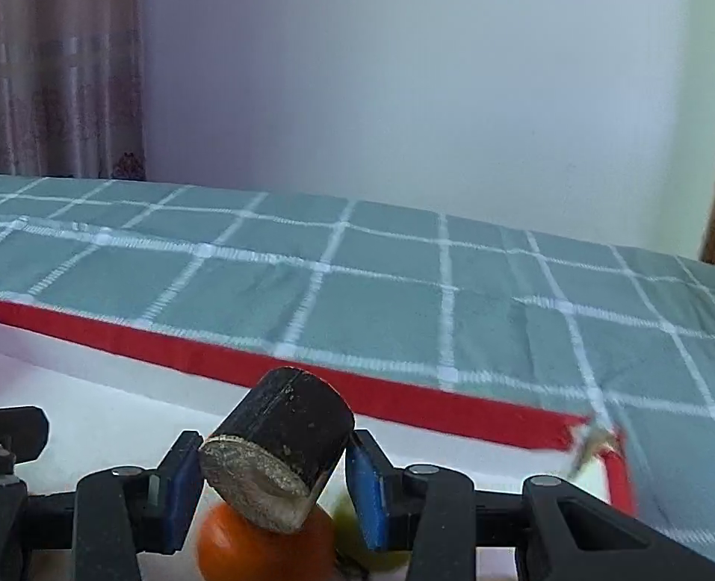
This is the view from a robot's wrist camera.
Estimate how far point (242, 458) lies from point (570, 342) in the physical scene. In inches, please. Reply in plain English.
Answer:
In the real scene, point (570, 342) and point (242, 458) are separated by 11.2 in, point to point.
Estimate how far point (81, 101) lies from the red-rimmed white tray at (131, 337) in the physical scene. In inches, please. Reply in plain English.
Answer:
In the real scene, the red-rimmed white tray at (131, 337) and point (81, 101) are separated by 43.1 in, point to point.
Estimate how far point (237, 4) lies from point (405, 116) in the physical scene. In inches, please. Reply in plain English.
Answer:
In the real scene, point (405, 116) and point (237, 4) are separated by 17.0 in, point to point.
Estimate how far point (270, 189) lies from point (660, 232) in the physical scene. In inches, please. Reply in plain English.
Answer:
In the real scene, point (660, 232) and point (270, 189) are separated by 31.6 in, point to point.
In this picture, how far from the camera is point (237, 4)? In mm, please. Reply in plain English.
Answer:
Relative to the camera, point (237, 4) sits at a depth of 1052 mm.
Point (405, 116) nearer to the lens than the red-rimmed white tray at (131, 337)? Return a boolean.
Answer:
False
